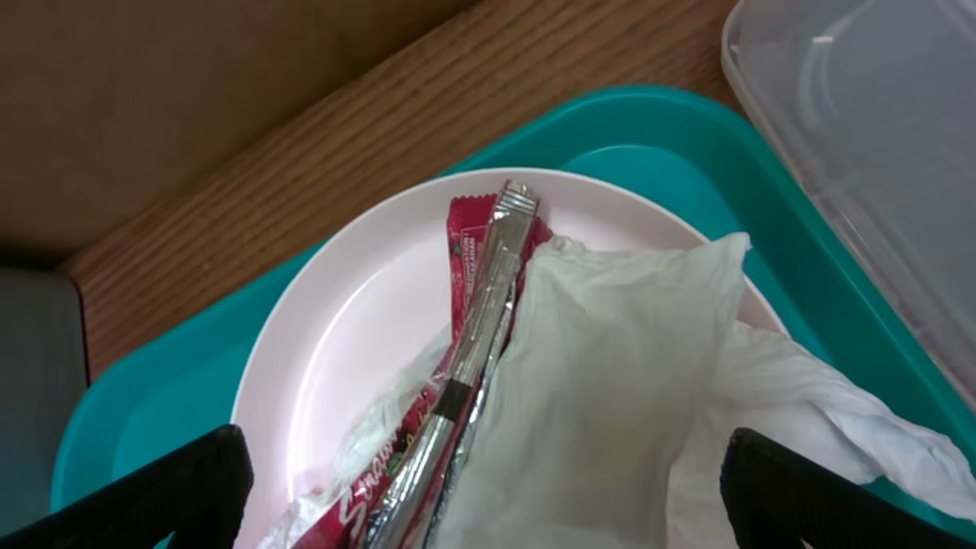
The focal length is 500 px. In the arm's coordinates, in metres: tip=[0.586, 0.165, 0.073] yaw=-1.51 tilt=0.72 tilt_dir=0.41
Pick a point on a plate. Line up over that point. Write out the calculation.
Plate: at (360, 313)
Going straight down, the gripper lands at: (533, 434)
Offset right in the picture ≈ -0.069 m
Offset up in the picture ≈ 0.040 m
Picture right, in the arm's axes = (cos(yaw), sin(yaw)) = (cos(-1.51), sin(-1.51)) = (0.061, -0.998)
Picture up, in the arm's axes = (-sin(yaw), cos(yaw)) = (0.998, 0.061)
Move = offset right × picture right + offset up × picture up = -0.069 × (0.061, -0.998) + 0.040 × (0.998, 0.061) = (0.036, 0.071) m
New position = tip + move = (0.586, 0.165) + (0.036, 0.071) = (0.622, 0.236) m
Distance to move = √(0.036² + 0.071²) = 0.080 m
Lined up before the move (within 0.02 m)? 0.080 ≥ 0.02, so no
